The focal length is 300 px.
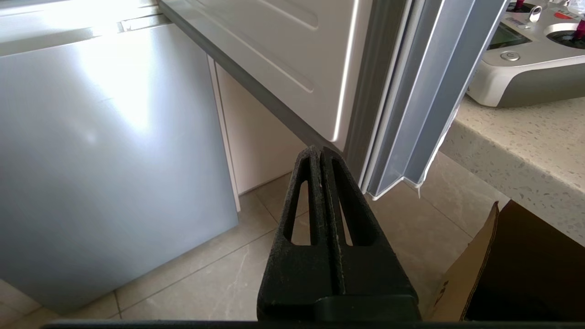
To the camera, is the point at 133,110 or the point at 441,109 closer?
the point at 441,109

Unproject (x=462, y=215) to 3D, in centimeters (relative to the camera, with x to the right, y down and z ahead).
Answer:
(65.9, 20.0, 114.6)

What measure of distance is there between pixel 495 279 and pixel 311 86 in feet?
3.034

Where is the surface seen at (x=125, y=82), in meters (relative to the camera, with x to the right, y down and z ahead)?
(-0.342, -0.168, 0.601)

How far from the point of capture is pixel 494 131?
0.266 metres

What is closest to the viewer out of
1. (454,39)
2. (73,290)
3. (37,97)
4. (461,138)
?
(454,39)

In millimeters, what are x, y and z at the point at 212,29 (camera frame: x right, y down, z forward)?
(-107, -178, 390)

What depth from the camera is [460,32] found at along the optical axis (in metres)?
0.185

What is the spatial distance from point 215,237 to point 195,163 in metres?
0.384

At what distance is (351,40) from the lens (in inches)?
7.90

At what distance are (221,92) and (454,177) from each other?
41.13 inches

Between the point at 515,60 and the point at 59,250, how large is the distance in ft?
3.207

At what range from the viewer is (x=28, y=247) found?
2.255 ft

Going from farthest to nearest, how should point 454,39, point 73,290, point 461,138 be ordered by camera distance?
point 73,290
point 461,138
point 454,39

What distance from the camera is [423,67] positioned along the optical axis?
0.610 ft

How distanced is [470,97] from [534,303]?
83.2 cm

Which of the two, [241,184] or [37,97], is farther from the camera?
[241,184]

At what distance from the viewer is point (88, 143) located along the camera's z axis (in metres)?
0.627

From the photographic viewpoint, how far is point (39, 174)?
60.6 centimetres

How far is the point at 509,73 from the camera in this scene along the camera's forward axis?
0.264 meters

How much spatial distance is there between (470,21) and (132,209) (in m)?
0.844

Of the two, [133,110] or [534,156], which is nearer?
[534,156]

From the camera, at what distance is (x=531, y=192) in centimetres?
24.5
